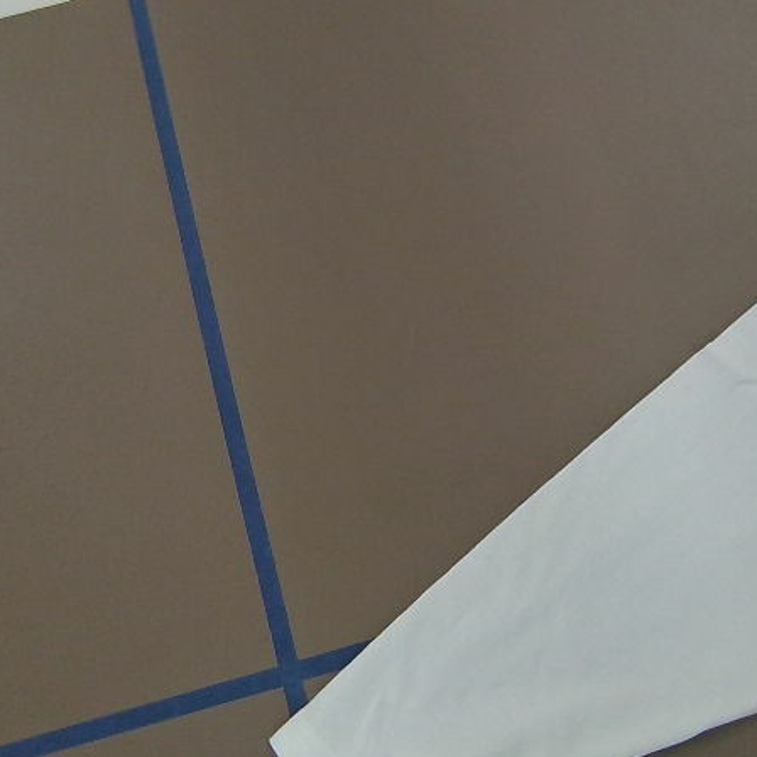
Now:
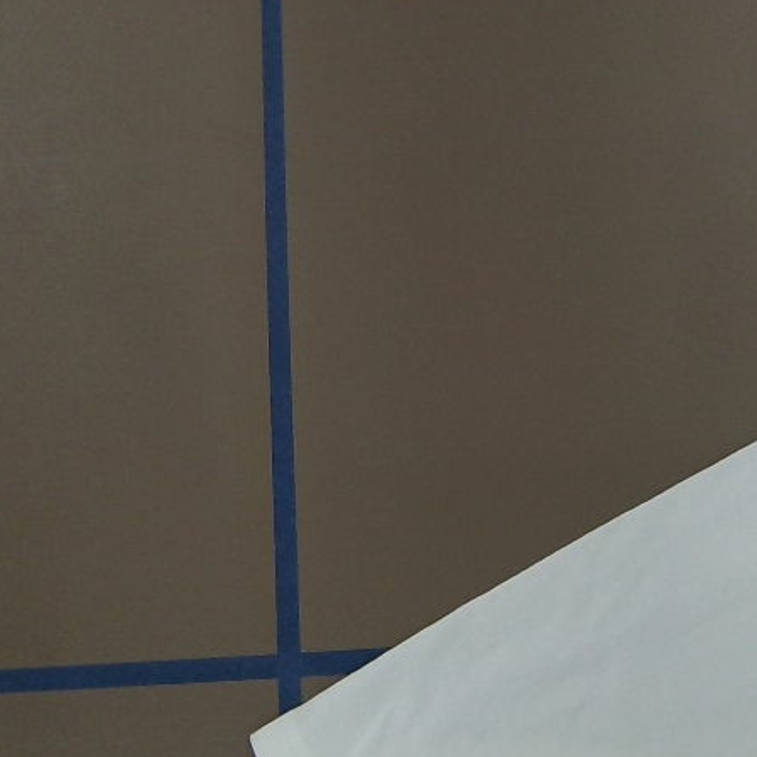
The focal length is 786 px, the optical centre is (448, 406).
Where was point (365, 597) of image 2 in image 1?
[344, 600]
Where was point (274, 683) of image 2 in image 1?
[281, 691]
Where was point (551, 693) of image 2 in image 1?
[515, 645]
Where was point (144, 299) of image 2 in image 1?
[99, 387]
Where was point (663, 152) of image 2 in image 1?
[518, 176]
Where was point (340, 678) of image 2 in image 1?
[337, 673]
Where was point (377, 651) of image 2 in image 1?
[363, 643]
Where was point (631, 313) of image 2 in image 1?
[518, 315]
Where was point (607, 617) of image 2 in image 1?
[549, 572]
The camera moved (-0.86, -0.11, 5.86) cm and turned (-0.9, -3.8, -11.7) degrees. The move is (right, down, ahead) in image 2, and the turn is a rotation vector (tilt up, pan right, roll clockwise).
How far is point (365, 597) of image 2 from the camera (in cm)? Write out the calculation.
Match in image 1: (344, 600)
Lens distortion: small
Without the rotation = (344, 600) rotated by (0.9, 3.8, 11.7) degrees = (361, 566)
Shift in y = 566 - 597 = -31 px
Pixels from centre = 566 - 406 = 160 px
Depth = (focal length * move down - pixels from centre * move ahead) / shift = (786 * (-0.11) - 160 * 5.86) / (-31) = (-86.46 - 937.6) / (-31) = -1024.06 / (-31) = 33.0 cm
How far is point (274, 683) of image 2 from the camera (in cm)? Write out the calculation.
Match in image 1: (281, 691)
Lens distortion: small
Without the rotation = (281, 691) rotated by (0.9, 3.8, 11.7) degrees = (283, 640)
Shift in y = 640 - 683 = -43 px
Pixels from centre = 640 - 406 = 234 px
Depth = (focal length * move down - pixels from centre * move ahead) / shift = (786 * (-0.11) - 234 * 5.86) / (-43) = (-86.46 - 1371.24) / (-43) = -1457.7 / (-43) = 33.9 cm
